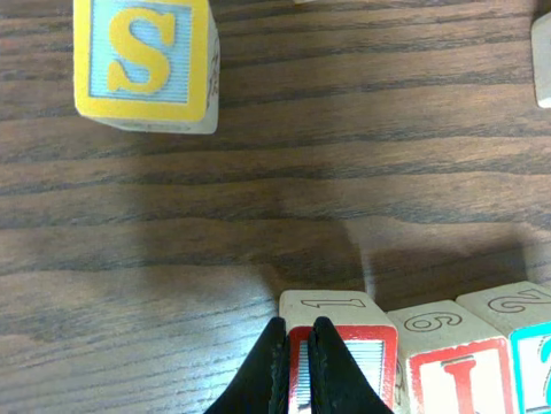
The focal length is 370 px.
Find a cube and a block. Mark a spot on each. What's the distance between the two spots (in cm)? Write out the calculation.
Cube: pixel (455, 366), depth ≈ 10.0 cm
Block: pixel (146, 40), depth ≈ 8.5 cm
Offset in the image plane ≈ 11.2 cm
Depth offset = 10.0 - 8.5 = 1.5 cm
Total distance = sqrt(offset in the image plane^2 + depth offset^2) = sqrt(11.2^2 + 1.5^2) = 11.3 cm
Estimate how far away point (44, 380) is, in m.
0.118
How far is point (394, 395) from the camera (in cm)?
10.0
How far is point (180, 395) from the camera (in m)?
0.123
